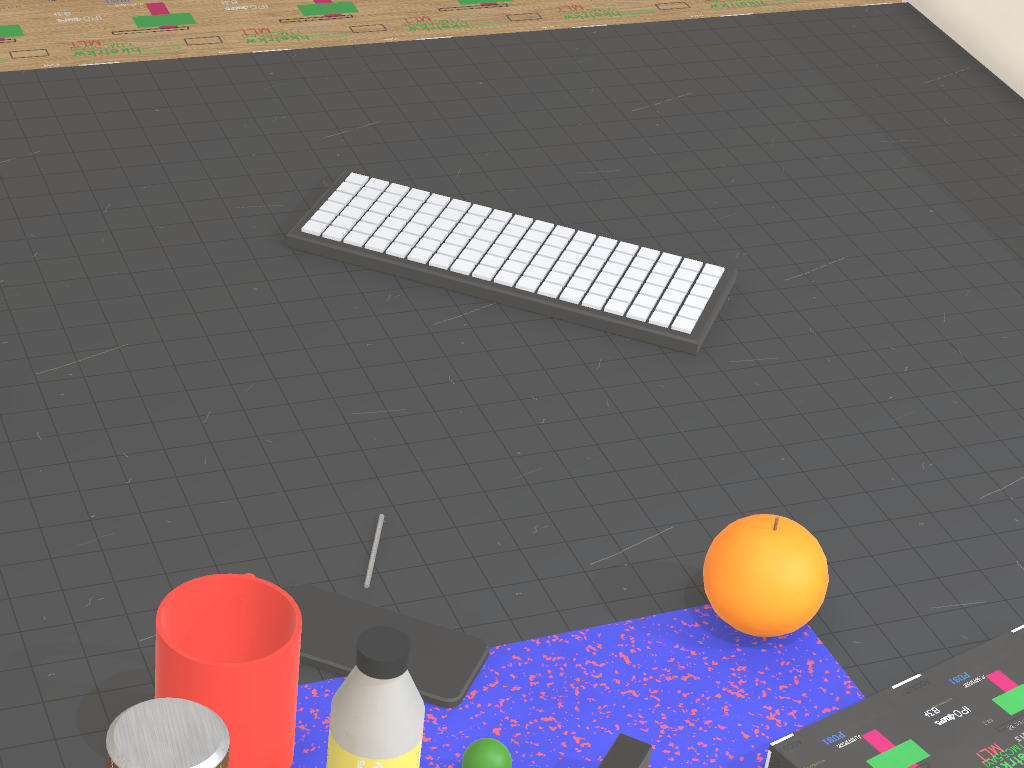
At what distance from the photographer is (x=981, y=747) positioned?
4.681 feet

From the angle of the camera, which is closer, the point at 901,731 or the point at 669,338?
the point at 901,731

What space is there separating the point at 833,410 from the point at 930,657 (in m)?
0.29

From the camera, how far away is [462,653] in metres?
1.48

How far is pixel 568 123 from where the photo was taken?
2.15m

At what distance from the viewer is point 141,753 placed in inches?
47.67

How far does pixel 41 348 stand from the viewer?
1.74 metres

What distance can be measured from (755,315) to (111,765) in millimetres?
834

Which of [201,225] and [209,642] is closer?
[209,642]

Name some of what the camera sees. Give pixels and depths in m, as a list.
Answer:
- bottle (377, 707): 1.257 m
- mug (234, 635): 1.393 m

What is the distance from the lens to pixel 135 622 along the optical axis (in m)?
1.49

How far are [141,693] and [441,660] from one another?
0.19m

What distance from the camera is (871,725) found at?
1434mm

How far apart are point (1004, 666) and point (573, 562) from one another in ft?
0.99

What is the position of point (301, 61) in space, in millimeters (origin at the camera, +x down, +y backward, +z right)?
(-312, -2199, -204)

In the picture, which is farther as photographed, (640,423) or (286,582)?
(640,423)

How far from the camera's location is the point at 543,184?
2041 mm

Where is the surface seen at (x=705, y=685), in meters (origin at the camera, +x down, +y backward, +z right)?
(0.198, -1.490, 0.127)
